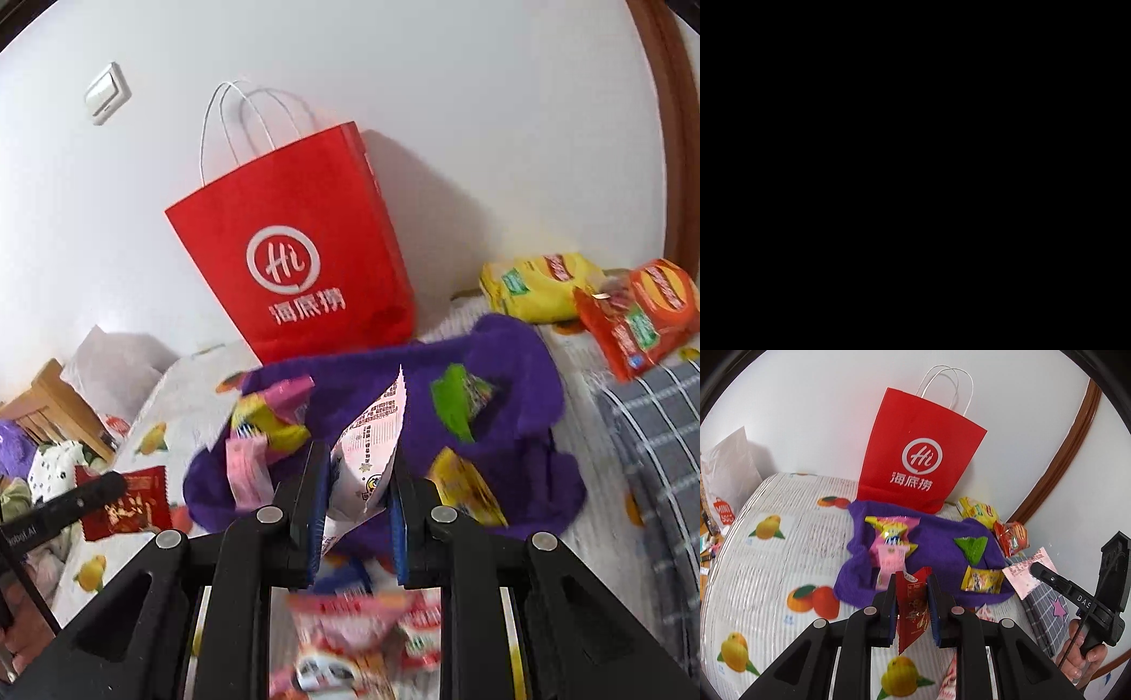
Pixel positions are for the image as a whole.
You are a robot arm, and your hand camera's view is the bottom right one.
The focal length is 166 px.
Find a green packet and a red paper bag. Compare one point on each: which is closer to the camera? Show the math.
Green packet: pixel (972, 546), depth ≈ 35.4 cm
Red paper bag: pixel (918, 455), depth ≈ 30.8 cm
Comparison: 30.8 < 35.4
Answer: red paper bag
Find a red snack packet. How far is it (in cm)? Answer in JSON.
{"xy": [912, 608], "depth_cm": 10.3}
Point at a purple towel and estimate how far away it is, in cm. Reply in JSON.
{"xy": [937, 536], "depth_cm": 39.3}
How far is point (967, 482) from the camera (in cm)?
51.9
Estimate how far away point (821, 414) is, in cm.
27.5
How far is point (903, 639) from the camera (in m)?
0.10
